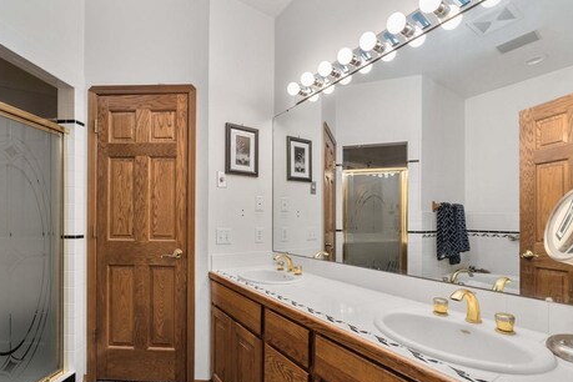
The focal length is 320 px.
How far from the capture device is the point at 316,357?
42.2 inches

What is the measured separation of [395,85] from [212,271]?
5.07ft

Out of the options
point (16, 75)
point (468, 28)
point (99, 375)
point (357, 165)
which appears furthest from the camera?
point (16, 75)

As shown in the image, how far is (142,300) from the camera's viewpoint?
2.13 meters

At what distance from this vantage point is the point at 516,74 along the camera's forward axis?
1107 millimetres

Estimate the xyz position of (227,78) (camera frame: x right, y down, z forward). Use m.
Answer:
(-0.42, -0.80, 2.34)

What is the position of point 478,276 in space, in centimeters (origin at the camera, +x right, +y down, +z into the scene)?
(71, 32, 115)

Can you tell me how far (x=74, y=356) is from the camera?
2.01m

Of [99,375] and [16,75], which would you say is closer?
[99,375]

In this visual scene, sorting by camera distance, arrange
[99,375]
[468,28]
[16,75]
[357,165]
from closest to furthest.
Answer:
[468,28]
[357,165]
[99,375]
[16,75]

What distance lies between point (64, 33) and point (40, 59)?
1.07ft

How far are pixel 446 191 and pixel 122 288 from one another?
2.09 m

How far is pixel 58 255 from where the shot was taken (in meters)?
2.04

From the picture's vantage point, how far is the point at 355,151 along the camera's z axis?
1690 millimetres

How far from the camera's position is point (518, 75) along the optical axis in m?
1.10

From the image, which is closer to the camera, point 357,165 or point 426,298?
point 426,298

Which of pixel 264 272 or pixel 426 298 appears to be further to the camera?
pixel 264 272

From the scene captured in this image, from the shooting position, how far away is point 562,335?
0.86 m

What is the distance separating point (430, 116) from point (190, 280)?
1744 mm

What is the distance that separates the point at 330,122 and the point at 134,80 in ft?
4.67

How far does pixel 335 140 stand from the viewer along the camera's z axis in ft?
6.02

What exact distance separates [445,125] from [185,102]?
5.53 feet

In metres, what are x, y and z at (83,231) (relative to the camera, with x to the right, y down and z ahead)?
(-1.40, 0.29, 2.15)
